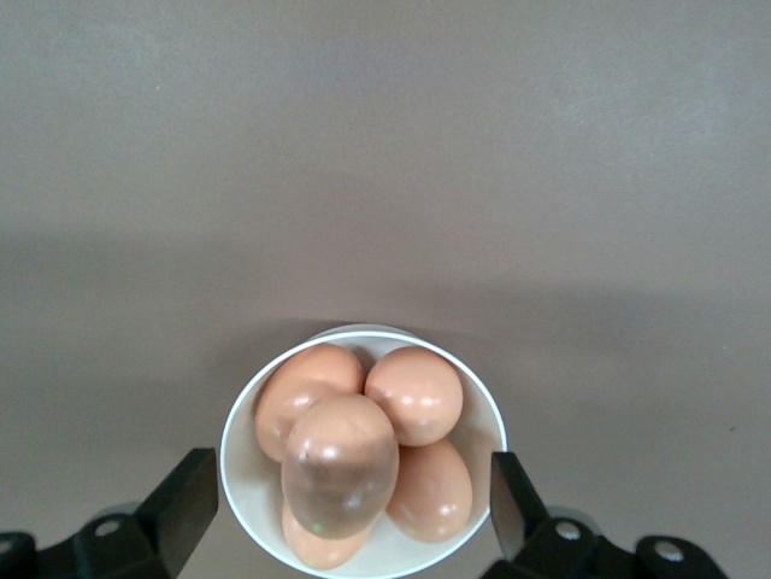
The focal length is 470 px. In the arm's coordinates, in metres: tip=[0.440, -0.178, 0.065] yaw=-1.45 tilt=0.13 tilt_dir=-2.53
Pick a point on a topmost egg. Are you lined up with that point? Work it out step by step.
Topmost egg: at (340, 465)
Where the gripper would land: (357, 461)
Offset right in the picture ≈ -0.006 m
Offset up in the picture ≈ 0.001 m
Picture right, in the arm's axes = (cos(yaw), sin(yaw)) = (cos(-1.45), sin(-1.45)) = (0.121, -0.993)
Picture up, in the arm's axes = (-sin(yaw), cos(yaw)) = (0.993, 0.121)
Move = offset right · picture right + offset up · picture up = -0.006 · (0.121, -0.993) + 0.001 · (0.993, 0.121) = (0.000, 0.006) m
New position = tip + move = (0.440, -0.178) + (0.000, 0.006) = (0.440, -0.172) m
Length of the move = √(0.000² + 0.006²) = 0.006 m
Lined up (within 0.02 m)? 0.006 < 0.02, so yes
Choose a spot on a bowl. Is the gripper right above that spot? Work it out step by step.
Bowl: at (247, 483)
Where the gripper would land: (357, 461)
Offset right in the picture ≈ -0.049 m
Offset up in the picture ≈ -0.033 m
Picture right, in the arm's axes = (cos(yaw), sin(yaw)) = (cos(-1.45), sin(-1.45)) = (0.121, -0.993)
Picture up, in the arm's axes = (-sin(yaw), cos(yaw)) = (0.993, 0.121)
Move = offset right · picture right + offset up · picture up = -0.049 · (0.121, -0.993) + (-0.033) · (0.993, 0.121) = (-0.039, 0.045) m
New position = tip + move = (0.440, -0.178) + (-0.039, 0.045) = (0.401, -0.133) m
Length of the move = √((-0.039)² + 0.045²) = 0.060 m
Lined up (within 0.02 m)? 0.060 ≥ 0.02, so no
